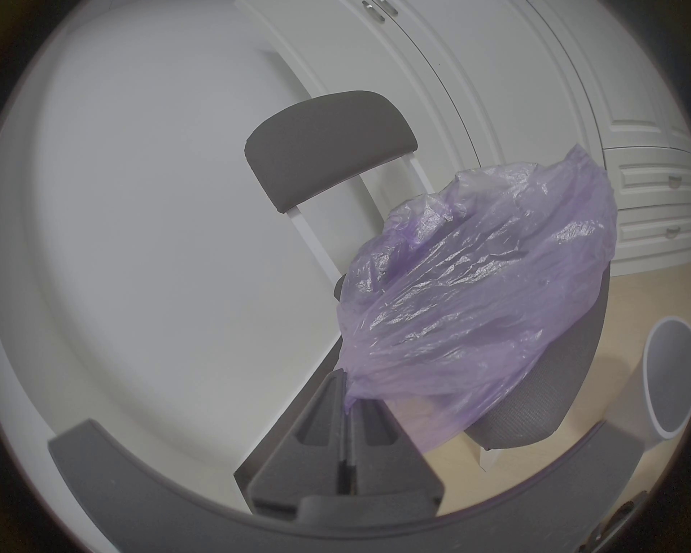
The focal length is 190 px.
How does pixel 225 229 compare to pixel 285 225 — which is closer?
pixel 225 229

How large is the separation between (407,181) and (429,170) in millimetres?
85

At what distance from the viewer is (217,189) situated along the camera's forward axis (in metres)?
0.51

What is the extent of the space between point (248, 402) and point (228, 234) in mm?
547

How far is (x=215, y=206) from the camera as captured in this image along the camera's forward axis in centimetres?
50.6

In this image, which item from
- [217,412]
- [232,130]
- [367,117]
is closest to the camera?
[367,117]

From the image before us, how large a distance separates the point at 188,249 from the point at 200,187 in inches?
8.26

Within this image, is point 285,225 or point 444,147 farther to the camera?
point 285,225

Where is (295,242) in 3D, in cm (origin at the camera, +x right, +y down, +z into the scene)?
(-18.9, -12.9, 69.4)

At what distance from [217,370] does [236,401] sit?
122 mm

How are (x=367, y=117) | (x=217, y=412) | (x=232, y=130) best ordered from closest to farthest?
(x=367, y=117) < (x=217, y=412) < (x=232, y=130)

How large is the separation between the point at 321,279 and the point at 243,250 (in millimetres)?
318

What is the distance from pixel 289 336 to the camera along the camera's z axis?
63.2 centimetres

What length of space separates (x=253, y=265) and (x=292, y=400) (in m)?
0.50

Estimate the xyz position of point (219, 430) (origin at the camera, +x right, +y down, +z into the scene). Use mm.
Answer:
(-396, 482, 408)

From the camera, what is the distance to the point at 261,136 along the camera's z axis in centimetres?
29.6

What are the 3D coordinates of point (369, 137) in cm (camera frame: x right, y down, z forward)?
(5.3, -30.4, 35.0)

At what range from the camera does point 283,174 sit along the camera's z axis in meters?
0.31

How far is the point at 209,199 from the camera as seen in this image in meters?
0.49

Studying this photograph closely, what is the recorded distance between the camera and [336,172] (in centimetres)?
34.6

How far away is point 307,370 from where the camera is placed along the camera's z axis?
0.66 m

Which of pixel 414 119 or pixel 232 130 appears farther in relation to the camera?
pixel 232 130

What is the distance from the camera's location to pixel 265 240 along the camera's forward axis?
2.017 feet
